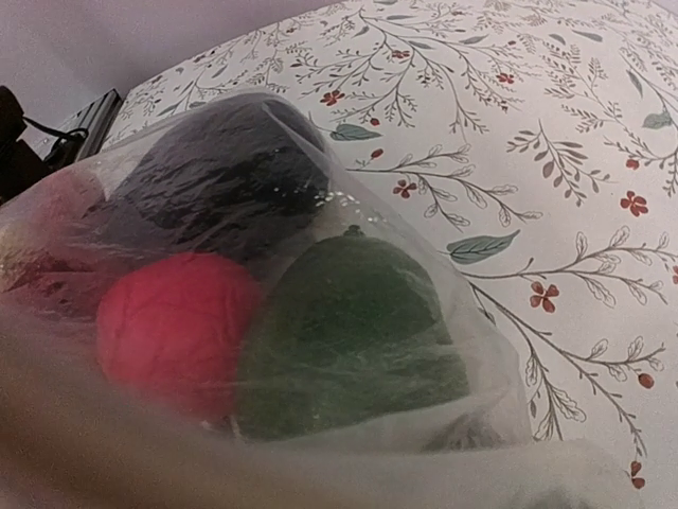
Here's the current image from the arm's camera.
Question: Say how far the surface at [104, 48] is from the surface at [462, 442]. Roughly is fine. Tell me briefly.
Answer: I get 23in.

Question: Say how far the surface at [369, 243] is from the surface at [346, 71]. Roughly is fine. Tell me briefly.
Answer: I get 7in.

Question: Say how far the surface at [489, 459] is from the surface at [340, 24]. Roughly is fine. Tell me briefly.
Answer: I get 15in.

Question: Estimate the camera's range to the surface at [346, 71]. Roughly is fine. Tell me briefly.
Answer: Around 10in.

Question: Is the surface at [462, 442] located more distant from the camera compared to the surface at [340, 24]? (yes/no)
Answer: No

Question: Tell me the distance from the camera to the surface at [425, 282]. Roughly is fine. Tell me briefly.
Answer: Maybe 5in.

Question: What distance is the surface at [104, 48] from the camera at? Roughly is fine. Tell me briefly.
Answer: I'd say 15in.

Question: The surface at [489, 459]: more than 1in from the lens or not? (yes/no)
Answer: Yes

